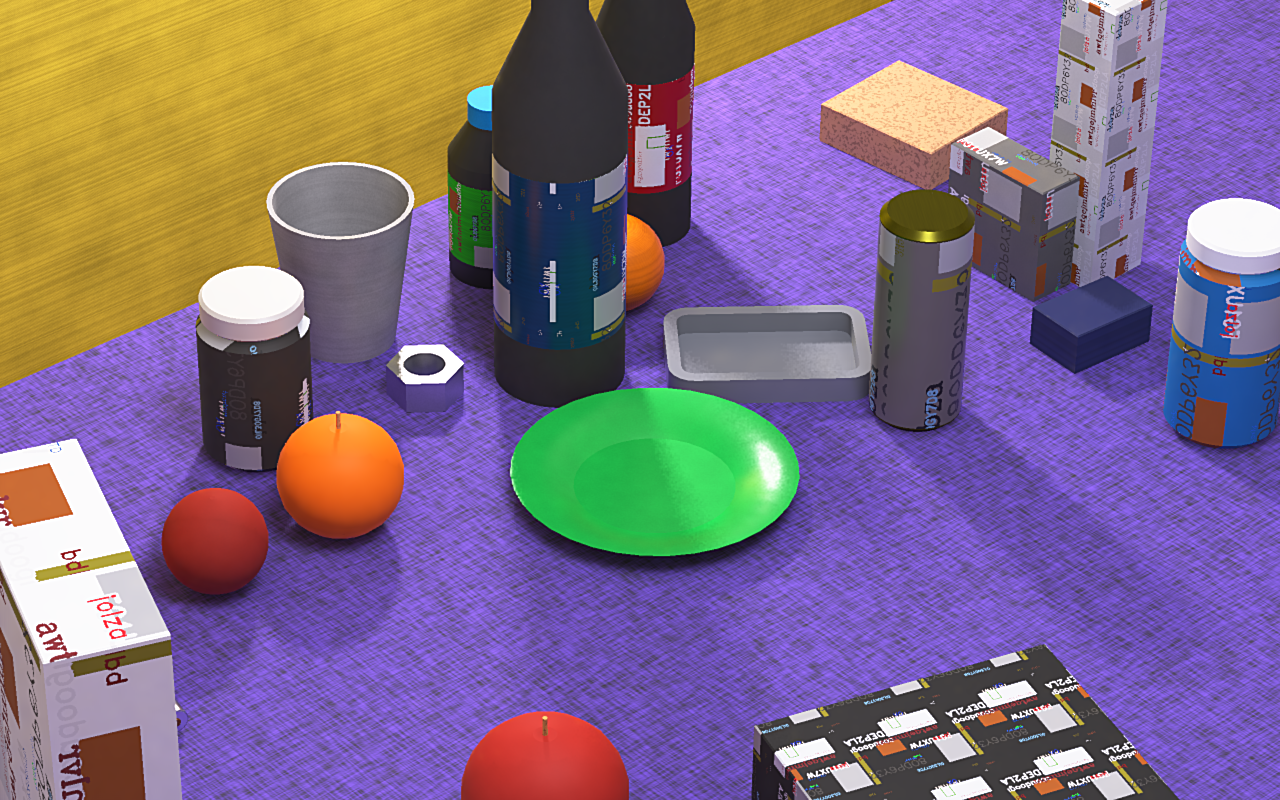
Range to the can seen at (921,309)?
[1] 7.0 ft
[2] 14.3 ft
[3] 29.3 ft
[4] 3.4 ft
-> 1
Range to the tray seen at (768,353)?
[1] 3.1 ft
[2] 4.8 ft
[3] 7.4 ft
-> 3
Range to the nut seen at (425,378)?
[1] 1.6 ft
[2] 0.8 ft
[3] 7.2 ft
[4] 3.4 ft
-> 3
